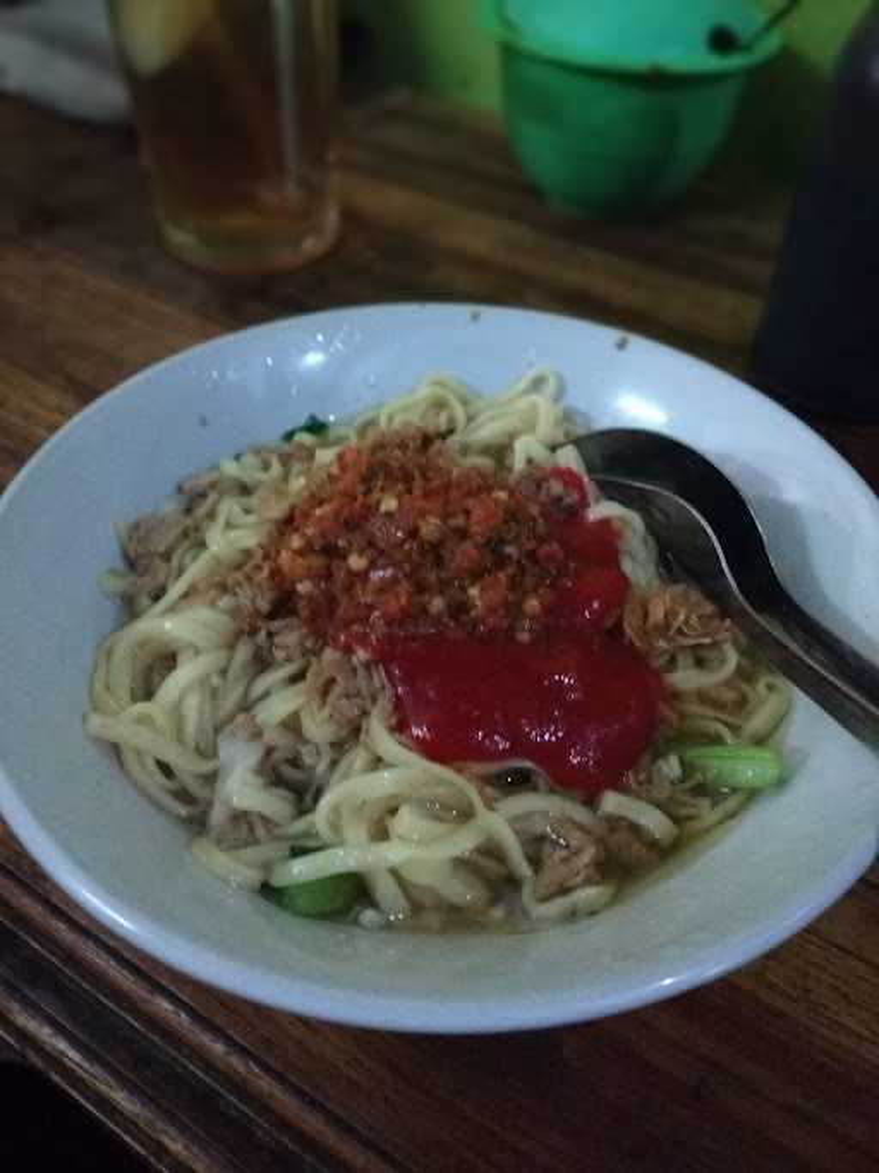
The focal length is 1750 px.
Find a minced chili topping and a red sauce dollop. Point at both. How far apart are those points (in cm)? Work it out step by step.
Minced chili topping: pixel (442, 548), depth ≈ 39.7 cm
Red sauce dollop: pixel (541, 675), depth ≈ 37.6 cm
Difference in the image plane ≈ 3.5 cm
Depth difference = 39.7 - 37.6 = 2.1 cm
Distance = √(difference in the image plane² + depth difference²) = √(3.5² + 2.1²) = 4.1 cm
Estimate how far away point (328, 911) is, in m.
0.354
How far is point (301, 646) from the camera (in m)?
0.399
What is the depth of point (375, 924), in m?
0.352
